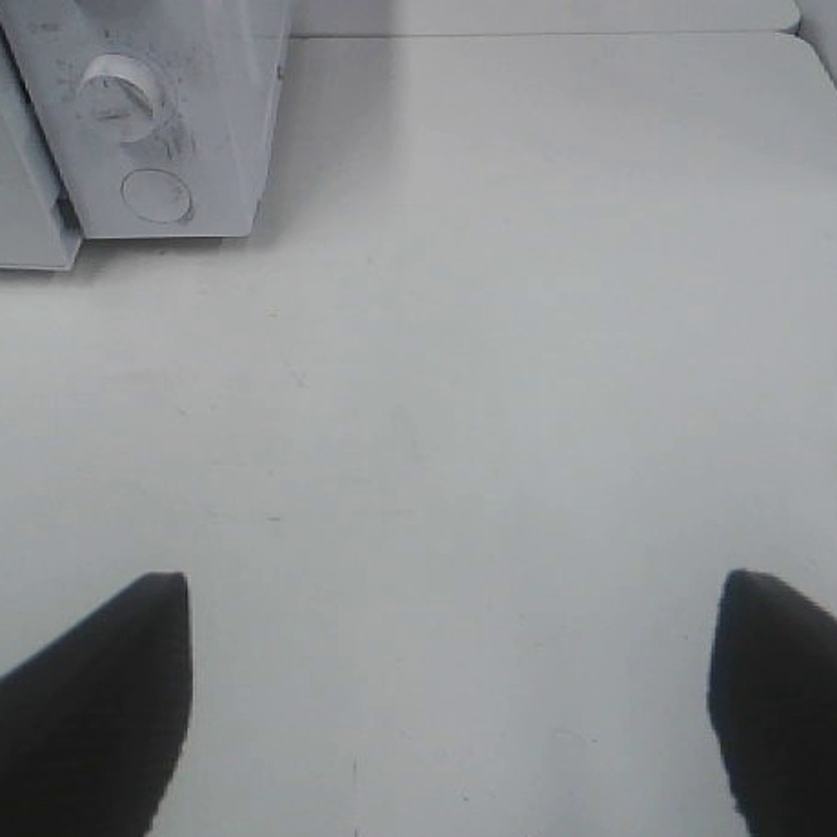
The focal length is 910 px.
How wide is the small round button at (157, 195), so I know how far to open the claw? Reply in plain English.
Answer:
Looks like 3.4 cm.
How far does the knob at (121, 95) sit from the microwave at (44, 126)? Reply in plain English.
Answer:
Close to 5.7 cm.
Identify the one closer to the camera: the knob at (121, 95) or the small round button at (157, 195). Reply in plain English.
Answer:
Closer: the knob
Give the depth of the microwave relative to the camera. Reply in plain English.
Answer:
Close to 45.4 cm.
